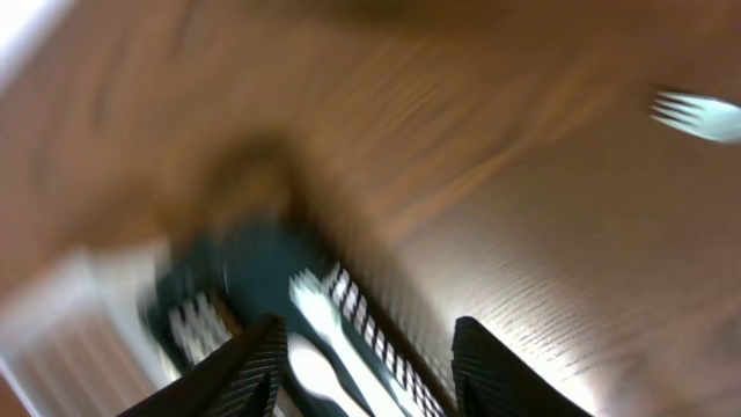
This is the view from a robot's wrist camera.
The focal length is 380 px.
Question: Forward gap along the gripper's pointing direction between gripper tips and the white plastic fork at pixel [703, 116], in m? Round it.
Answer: 0.19 meters in the pointing direction.

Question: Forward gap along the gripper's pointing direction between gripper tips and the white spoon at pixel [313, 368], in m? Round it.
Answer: 0.17 meters in the pointing direction.

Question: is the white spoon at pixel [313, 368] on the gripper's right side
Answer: No.

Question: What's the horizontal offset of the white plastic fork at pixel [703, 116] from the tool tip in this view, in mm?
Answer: For the white plastic fork at pixel [703, 116]: 233 millimeters to the right.

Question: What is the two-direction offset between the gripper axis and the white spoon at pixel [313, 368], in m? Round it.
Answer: To center the white spoon at pixel [313, 368] on the tool axis, the gripper moves 0.05 meters to the left and 0.19 meters down.

